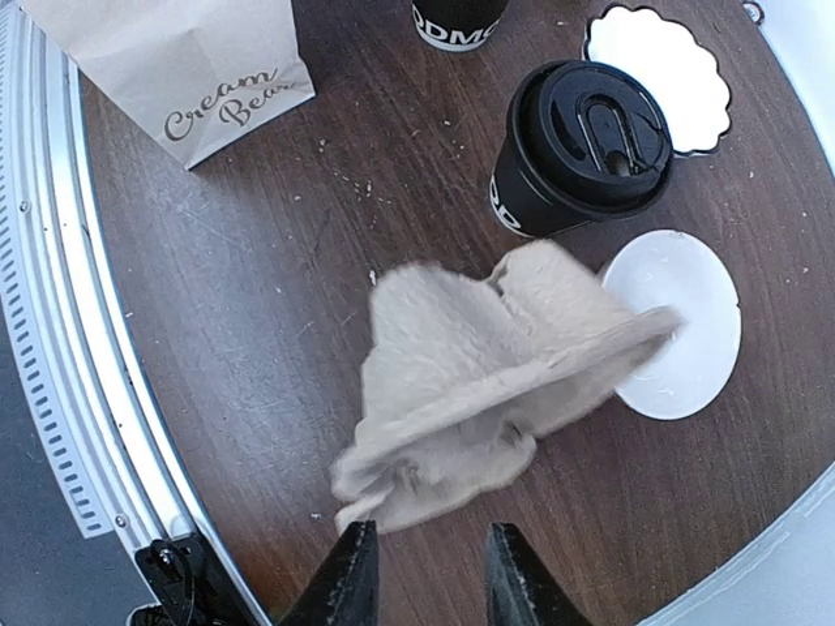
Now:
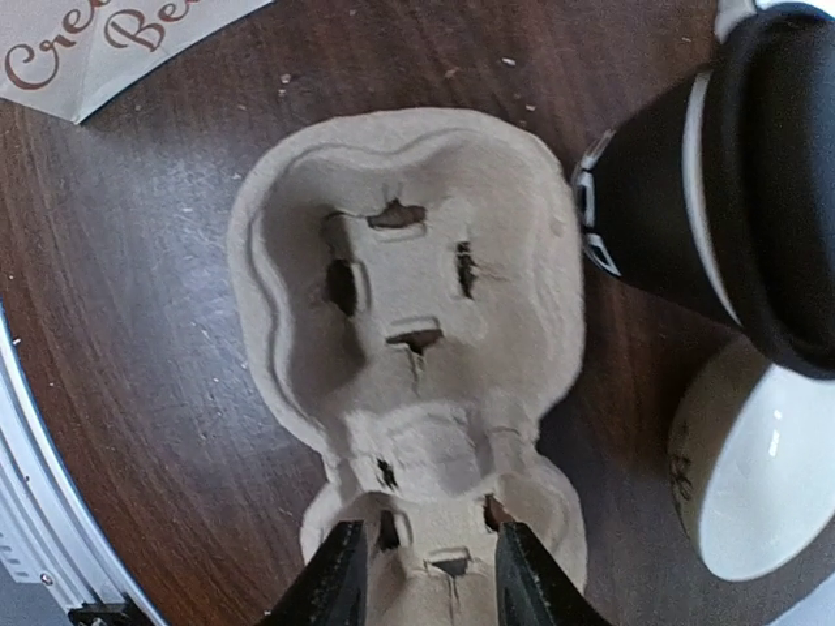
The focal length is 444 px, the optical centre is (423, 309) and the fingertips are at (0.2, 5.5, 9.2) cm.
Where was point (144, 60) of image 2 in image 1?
[235, 131]
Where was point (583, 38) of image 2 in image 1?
[490, 103]
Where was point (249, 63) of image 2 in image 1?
[300, 134]
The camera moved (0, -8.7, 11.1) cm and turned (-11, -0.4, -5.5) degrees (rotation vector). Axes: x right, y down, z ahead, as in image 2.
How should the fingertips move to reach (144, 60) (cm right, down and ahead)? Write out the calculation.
Same point in image 1: (235, 131)
Lens distortion: too large to triangulate
Depth by eye ≈ 14.1 cm
Right of the camera ≈ -11.9 cm
Down from the camera ≈ -10.6 cm
Offset = (right, down, depth) - fingertips = (-11.9, -10.6, 14.1) - (0.2, 5.5, 9.2) = (-12.1, -16.1, 4.9) cm
Between the fingers? no
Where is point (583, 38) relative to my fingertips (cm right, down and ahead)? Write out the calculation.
Same point in image 1: (490, 103)
Lens distortion: too large to triangulate
Depth by eye ≈ 15.9 cm
Right of the camera ≈ 7.0 cm
Down from the camera ≈ -11.8 cm
Offset = (right, down, depth) - fingertips = (7.0, -11.8, 15.9) - (0.2, 5.5, 9.2) = (6.8, -17.3, 6.7) cm
Between the fingers? no
